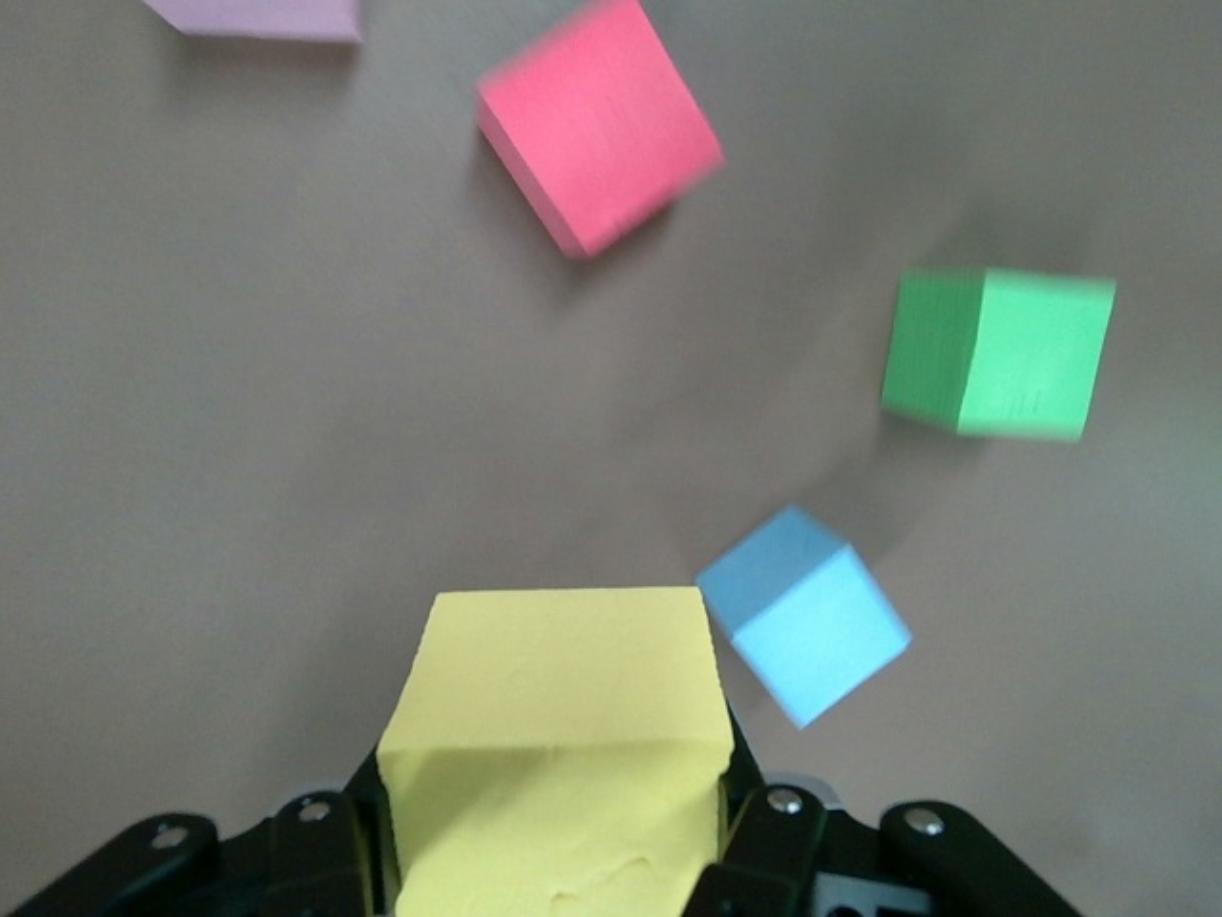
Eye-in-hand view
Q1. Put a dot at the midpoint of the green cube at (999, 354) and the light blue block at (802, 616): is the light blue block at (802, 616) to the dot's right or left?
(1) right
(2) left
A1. 2

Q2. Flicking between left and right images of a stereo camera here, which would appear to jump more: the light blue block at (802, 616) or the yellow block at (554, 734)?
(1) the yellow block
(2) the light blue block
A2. 1

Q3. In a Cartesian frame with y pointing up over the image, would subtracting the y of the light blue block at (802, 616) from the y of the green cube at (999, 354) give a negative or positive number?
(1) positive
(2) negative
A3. 1

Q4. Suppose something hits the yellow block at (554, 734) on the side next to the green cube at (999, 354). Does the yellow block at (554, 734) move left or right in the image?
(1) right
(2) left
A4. 2

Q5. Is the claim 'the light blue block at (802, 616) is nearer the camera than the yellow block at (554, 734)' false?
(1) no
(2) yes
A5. 2

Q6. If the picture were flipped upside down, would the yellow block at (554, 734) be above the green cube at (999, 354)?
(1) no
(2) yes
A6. 2

